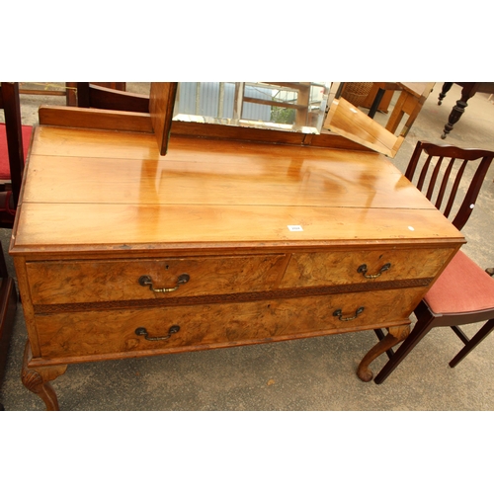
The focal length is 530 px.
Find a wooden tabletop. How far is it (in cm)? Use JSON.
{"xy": [212, 194], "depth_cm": 136.9}
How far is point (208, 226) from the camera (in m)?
1.26
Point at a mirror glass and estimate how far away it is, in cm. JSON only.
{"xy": [254, 104], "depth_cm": 151.6}
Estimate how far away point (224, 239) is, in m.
1.24
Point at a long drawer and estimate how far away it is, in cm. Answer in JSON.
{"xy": [219, 323], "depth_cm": 142.9}
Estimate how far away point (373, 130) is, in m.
1.75
